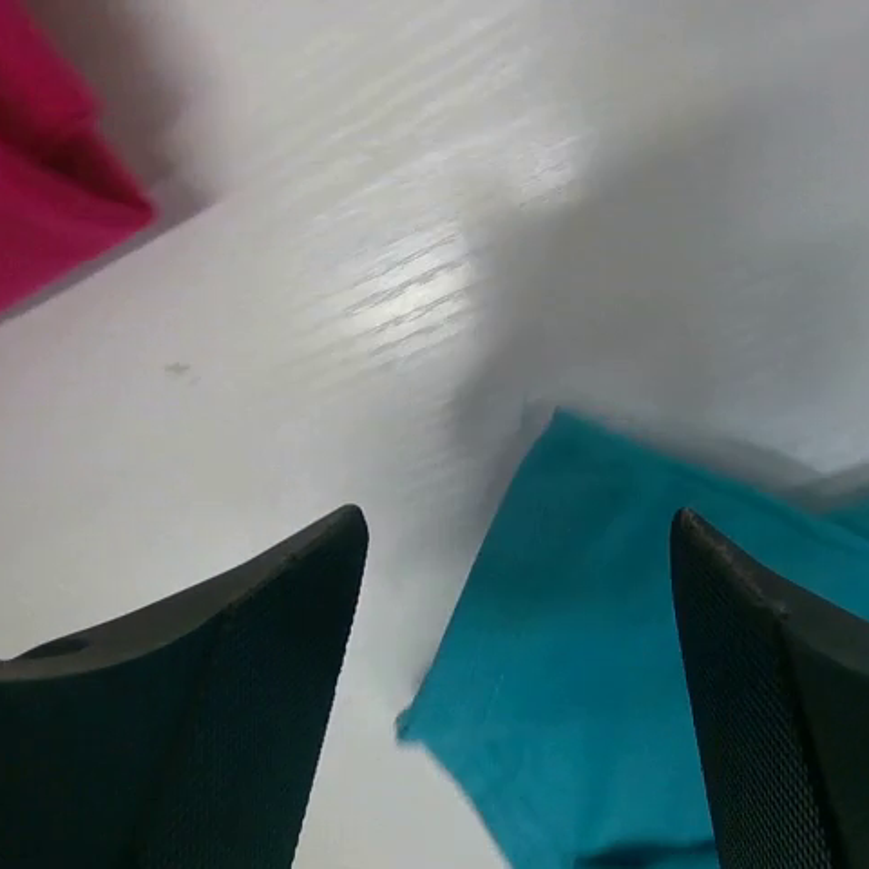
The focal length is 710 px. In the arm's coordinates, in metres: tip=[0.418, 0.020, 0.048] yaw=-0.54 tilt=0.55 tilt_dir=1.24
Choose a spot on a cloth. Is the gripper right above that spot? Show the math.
Cloth: pixel (47, 198)
Spot straight below the gripper: (535, 461)
Offset right in the image ≈ -0.086 m
Offset up in the image ≈ 0.064 m
Image right, in the arm's axes = (cos(yaw), sin(yaw)) = (cos(-0.54), sin(-0.54)) = (0.858, -0.514)
Image up, in the arm's axes = (-sin(yaw), cos(yaw)) = (0.514, 0.858)
Move = offset right × image right + offset up × image up = -0.086 × (0.858, -0.514) + 0.064 × (0.514, 0.858) = (-0.041, 0.099) m
New position = tip + move = (0.418, 0.020) + (-0.041, 0.099) = (0.377, 0.119) m
Distance to move = √((-0.041)² + 0.099²) = 0.107 m
Lined up (within 0.02 m)? 0.107 ≥ 0.02, so no
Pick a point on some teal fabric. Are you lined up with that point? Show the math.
Teal fabric: pixel (551, 705)
Spot straight below the gripper: (535, 461)
Offset right in the image ≈ 0.005 m
Offset up in the image ≈ -0.079 m
Image right, in the arm's axes = (cos(yaw), sin(yaw)) = (cos(-0.54), sin(-0.54)) = (0.858, -0.514)
Image up, in the arm's axes = (-sin(yaw), cos(yaw)) = (0.514, 0.858)
Move = offset right × image right + offset up × image up = 0.005 × (0.858, -0.514) + (-0.079) × (0.514, 0.858) = (-0.036, -0.070) m
New position = tip + move = (0.418, 0.020) + (-0.036, -0.070) = (0.382, -0.050) m
Distance to move = √((-0.036)² + (-0.070)²) = 0.079 m
Lined up (within 0.02 m)? 0.079 ≥ 0.02, so no
